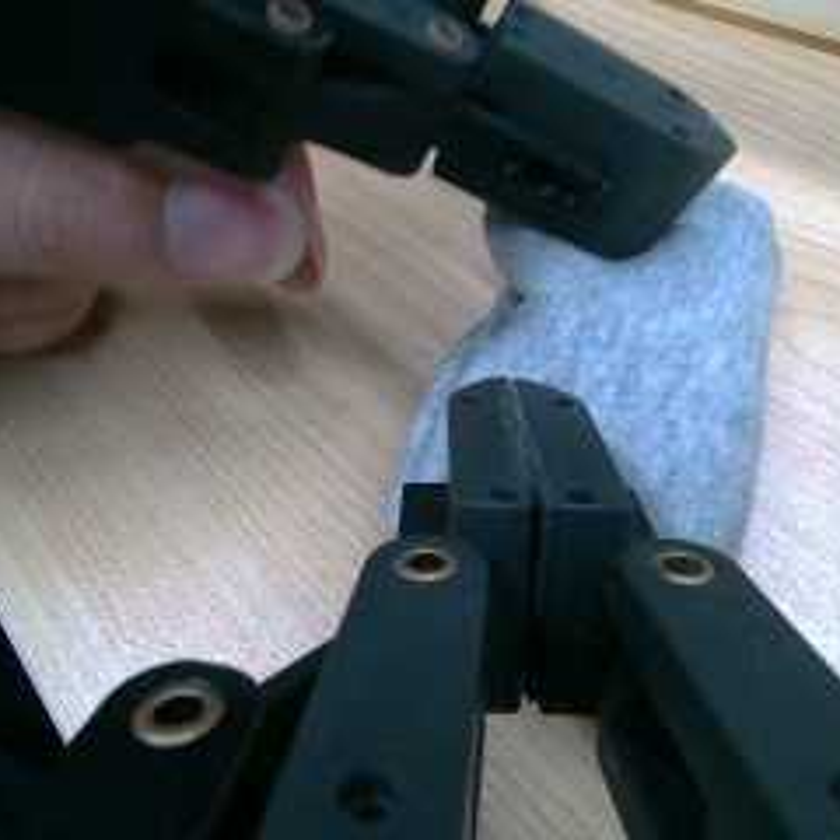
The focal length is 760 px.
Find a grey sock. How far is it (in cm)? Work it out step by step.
Position in the image: (635, 330)
Opposite edges: (488, 315), (761, 376)
Apparent size = √((761 - 488)² + (376 - 315)²) = 280 px
Physical size ≈ 4.0 cm
Depth = focal length × physical size / apparent size = 760 × 4.0 / 280 = 10.9 cm
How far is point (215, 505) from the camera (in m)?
0.14
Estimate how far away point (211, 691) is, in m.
0.06
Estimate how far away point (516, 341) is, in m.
0.10
